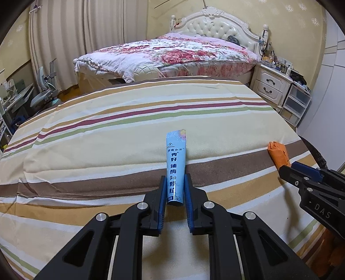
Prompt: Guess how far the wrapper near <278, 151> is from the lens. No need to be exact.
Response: 6 inches.

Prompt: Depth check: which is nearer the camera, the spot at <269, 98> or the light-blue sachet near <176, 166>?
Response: The light-blue sachet near <176, 166>.

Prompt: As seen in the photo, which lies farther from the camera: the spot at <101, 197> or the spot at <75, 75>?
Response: The spot at <75, 75>.

